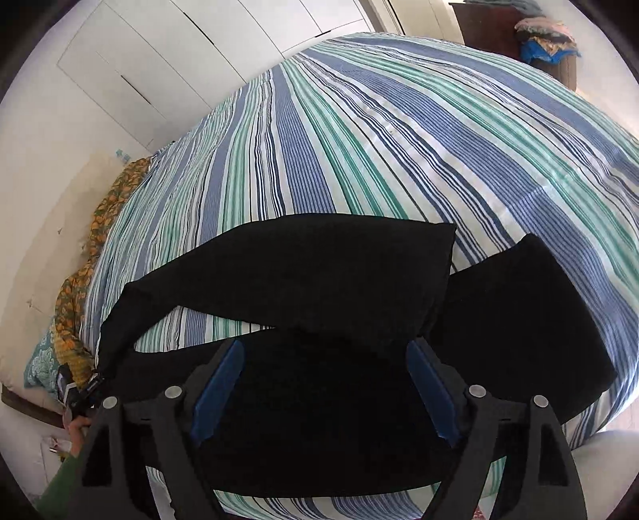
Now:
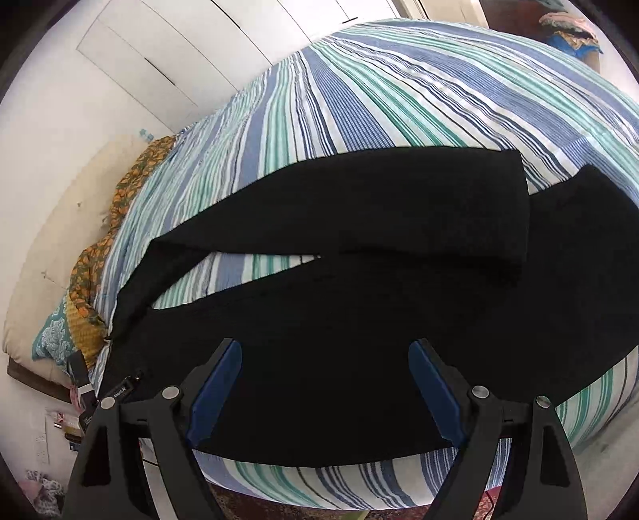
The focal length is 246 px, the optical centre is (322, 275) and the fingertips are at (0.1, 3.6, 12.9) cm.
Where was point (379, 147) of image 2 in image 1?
[321, 210]
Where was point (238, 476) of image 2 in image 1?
[225, 501]
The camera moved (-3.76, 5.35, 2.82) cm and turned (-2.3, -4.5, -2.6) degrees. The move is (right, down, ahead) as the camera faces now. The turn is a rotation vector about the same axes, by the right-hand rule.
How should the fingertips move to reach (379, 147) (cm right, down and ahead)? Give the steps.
Match in image 1: (321, 210)
Lens distortion: too large to triangulate
Depth ~ 22.5 cm
Right of the camera ~ 5.9 cm
Down from the camera ~ -13.3 cm
From the fingertips = (right, down, depth) - fingertips = (5.9, -13.3, 22.5) - (0.1, 3.6, 12.9) = (5.8, -16.9, 9.6) cm
Would closing now pinch that exact spot? no
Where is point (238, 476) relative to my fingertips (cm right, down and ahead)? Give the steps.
Match in image 1: (225, 501)
Lens distortion: too large to triangulate
Depth ~ 12.8 cm
Right of the camera ~ -6.2 cm
Down from the camera ~ 14.8 cm
From the fingertips = (right, down, depth) - fingertips = (-6.2, 14.8, 12.8) - (0.1, 3.6, 12.9) = (-6.3, 11.2, -0.1) cm
Would closing now pinch that exact spot? no
